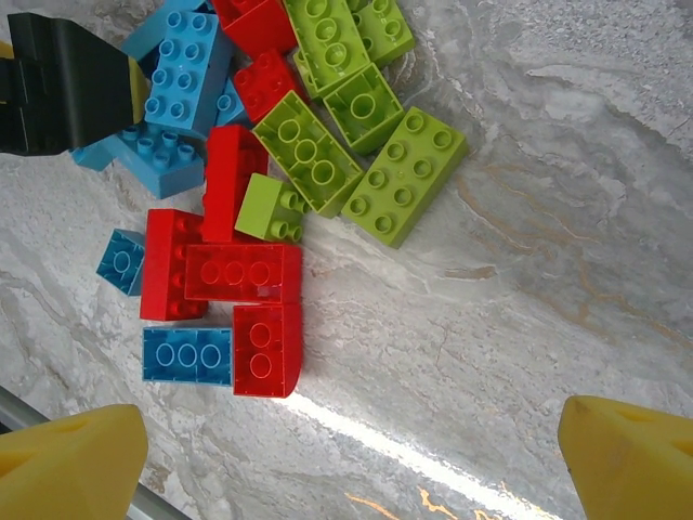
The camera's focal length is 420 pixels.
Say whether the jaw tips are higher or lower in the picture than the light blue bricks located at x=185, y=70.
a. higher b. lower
b.

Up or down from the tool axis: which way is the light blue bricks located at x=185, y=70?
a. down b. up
b.

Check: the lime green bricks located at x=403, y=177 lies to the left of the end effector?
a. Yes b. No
b.

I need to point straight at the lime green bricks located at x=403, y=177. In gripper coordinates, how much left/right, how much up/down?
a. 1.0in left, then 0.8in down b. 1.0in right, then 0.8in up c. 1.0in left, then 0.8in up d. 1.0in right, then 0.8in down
b.

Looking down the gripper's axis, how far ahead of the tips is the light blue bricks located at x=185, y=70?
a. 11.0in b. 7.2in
b.

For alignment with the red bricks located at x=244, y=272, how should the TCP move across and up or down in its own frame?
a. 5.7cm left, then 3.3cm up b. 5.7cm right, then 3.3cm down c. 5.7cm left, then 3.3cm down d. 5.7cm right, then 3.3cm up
c.

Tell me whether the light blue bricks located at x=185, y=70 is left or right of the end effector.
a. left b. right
a.

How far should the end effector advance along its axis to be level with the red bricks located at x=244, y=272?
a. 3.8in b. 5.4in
b.

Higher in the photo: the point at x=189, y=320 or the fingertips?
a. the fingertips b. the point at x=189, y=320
b.

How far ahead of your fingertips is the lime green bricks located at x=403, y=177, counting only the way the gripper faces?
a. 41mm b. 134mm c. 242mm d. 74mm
b.

